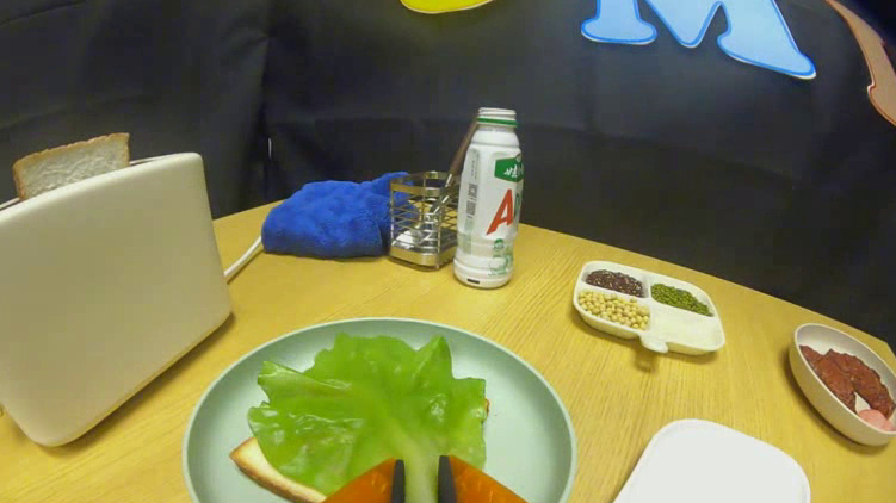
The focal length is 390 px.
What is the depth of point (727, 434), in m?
0.20
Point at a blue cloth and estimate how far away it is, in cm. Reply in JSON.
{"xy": [328, 224], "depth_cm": 46.5}
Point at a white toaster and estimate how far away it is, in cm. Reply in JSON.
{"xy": [105, 286], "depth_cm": 18.7}
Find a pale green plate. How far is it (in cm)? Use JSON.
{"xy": [530, 433], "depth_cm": 21.3}
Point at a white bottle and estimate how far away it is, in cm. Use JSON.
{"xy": [492, 161], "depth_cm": 34.0}
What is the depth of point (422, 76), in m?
0.62
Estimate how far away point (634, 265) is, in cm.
48.7
